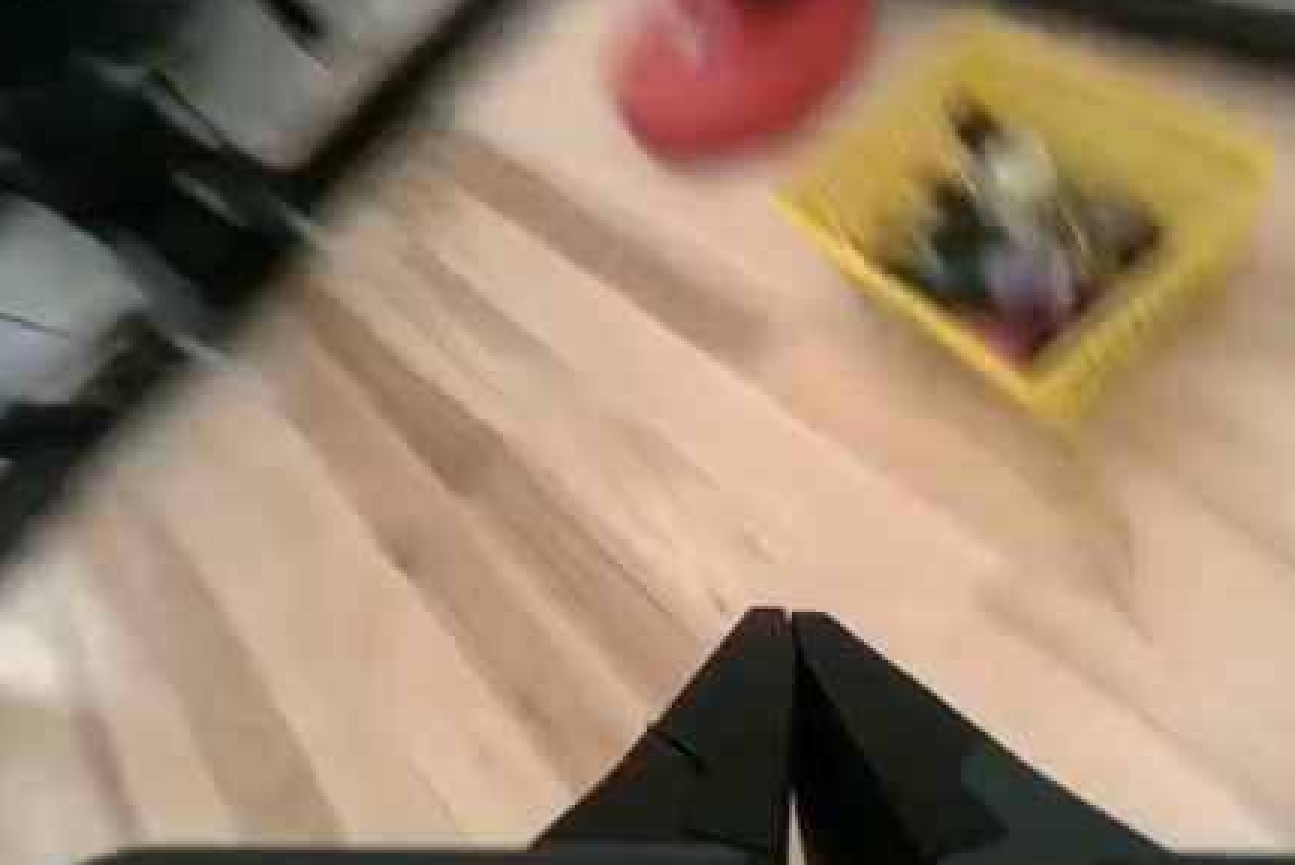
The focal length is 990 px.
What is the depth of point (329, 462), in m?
0.544
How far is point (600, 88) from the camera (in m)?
0.603
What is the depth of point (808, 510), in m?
0.393
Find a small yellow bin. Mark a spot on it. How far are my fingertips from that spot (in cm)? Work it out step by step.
Where the fingertips would meet: at (794, 656), depth ≈ 10.9 cm
Small yellow bin: at (1139, 143), depth ≈ 35.6 cm
Forward = object depth - fingertip depth = 35.6 - 10.9 = 24.7 cm
Right of the fingertips ≈ 15.0 cm
Down from the fingertips ≈ -14.4 cm
Total distance = √(forward² + right² + down²) = √(24.7² + 15.0² + (-14.4)²) = 32.3 cm
